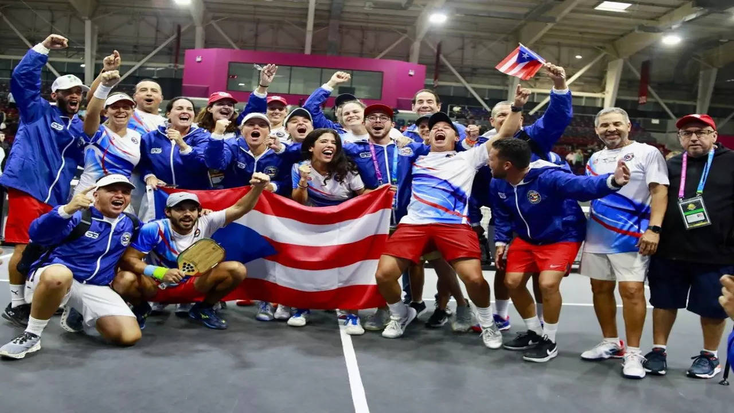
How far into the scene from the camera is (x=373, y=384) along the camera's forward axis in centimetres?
339

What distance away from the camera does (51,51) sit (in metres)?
21.6

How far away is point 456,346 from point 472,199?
1.38 meters

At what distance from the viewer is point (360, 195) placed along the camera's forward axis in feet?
15.8

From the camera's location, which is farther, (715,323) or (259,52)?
(259,52)

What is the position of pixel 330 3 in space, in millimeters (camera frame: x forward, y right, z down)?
(20328, -1324, -7255)

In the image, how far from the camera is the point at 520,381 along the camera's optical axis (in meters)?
3.60

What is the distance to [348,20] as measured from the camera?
22.2 meters

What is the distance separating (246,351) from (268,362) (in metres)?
0.28

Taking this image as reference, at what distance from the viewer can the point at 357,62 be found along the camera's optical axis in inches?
803

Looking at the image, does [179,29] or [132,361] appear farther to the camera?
[179,29]

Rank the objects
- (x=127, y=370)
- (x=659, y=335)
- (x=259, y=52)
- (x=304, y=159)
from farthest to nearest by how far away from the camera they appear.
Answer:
(x=259, y=52), (x=304, y=159), (x=659, y=335), (x=127, y=370)

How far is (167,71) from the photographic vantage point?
22.7 metres

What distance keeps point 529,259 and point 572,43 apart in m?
21.3

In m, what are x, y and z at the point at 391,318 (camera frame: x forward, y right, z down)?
(4.54, 0.20, 0.90)

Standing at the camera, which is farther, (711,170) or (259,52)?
(259,52)

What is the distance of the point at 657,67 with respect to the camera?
23.2m

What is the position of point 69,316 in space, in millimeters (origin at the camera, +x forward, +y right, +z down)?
(4125, -2159, 802)

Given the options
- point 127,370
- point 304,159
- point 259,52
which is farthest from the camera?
point 259,52

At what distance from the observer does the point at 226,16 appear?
22109 mm

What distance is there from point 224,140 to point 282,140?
622 millimetres

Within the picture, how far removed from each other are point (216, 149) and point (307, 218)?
937 millimetres

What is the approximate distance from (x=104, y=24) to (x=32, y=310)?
21.8m
